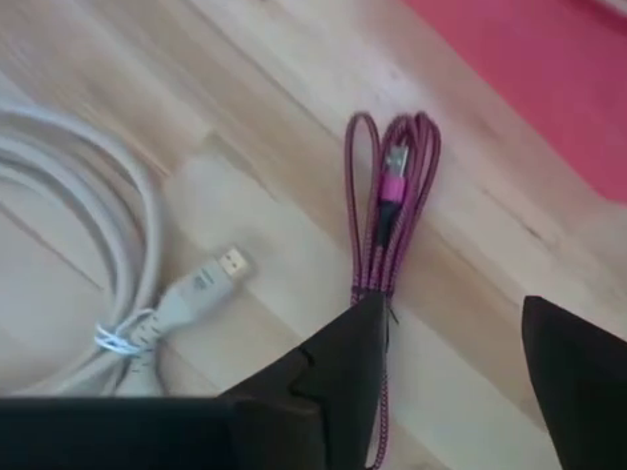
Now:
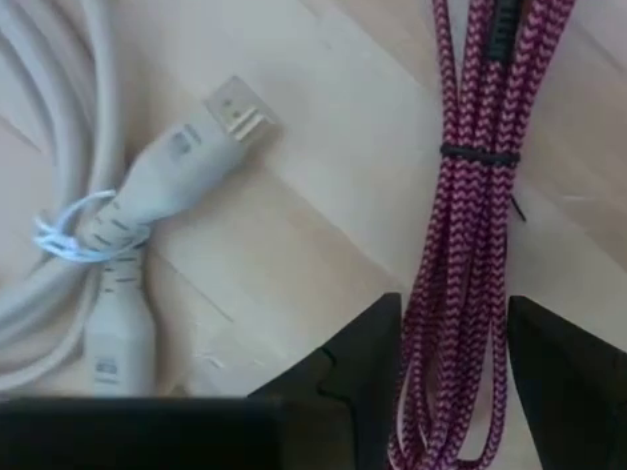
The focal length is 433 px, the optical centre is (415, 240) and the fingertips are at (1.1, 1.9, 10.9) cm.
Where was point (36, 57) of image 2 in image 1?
[109, 225]
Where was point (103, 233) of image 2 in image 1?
[145, 336]
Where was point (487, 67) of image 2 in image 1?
[376, 248]
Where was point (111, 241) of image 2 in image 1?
[148, 340]
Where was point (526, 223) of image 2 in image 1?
[398, 324]
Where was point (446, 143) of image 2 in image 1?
[354, 286]
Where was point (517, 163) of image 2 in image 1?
[392, 293]
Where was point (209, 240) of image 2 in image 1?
[206, 338]
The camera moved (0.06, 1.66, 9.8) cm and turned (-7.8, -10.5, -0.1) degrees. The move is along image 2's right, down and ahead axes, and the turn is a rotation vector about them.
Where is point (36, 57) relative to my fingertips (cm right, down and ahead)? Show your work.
Same point in image 1: (109, 225)
Lens distortion: small
Without the rotation = (109, 225) rotated by (7.8, 10.5, 0.1) degrees = (212, 169)
Shift in x = 212 - 36 = 176 px
Pixels from centre = 212 - 415 = -203 px
Depth = (focal length * move right - pixels from centre * move ahead) / shift = (433 * 0.06 - (-203) * 9.8) / 176 = (25.98 - (-1989.4)) / 176 = 2015.38 / 176 = 11.5 cm
Right of the camera = (x - centre x) * depth / focal length = (36 - 415) * 11.5 / 433 = -10.1 cm
Down from the camera = (y - centre y) * depth / focal length = (57 - 240) * 11.5 / 433 = -4.9 cm
Offset = (right, down, depth) - fingertips = (-10.1, -4.9, 11.5) - (1.1, 1.9, 10.9) = (-11.2, -6.8, 0.6) cm
Would the fingertips close on that exact spot? no
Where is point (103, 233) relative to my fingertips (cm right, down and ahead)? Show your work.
Same point in image 1: (145, 336)
Lens distortion: small
Without the rotation = (145, 336) rotated by (7.8, 10.5, 0.1) degrees = (249, 269)
Shift in x = 249 - 103 = 146 px
Pixels from centre = 249 - 415 = -166 px
Depth = (focal length * move right - pixels from centre * move ahead) / shift = (433 * 0.06 - (-166) * 9.8) / 146 = (25.98 - (-1626.8)) / 146 = 1652.78 / 146 = 11.3 cm
Right of the camera = (x - centre x) * depth / focal length = (103 - 415) * 11.3 / 433 = -8.1 cm
Down from the camera = (y - centre y) * depth / focal length = (233 - 240) * 11.3 / 433 = -0.2 cm
Offset = (right, down, depth) - fingertips = (-8.1, -0.2, 11.3) - (1.1, 1.9, 10.9) = (-9.2, -2.1, 0.4) cm
Would the fingertips close on that exact spot? no
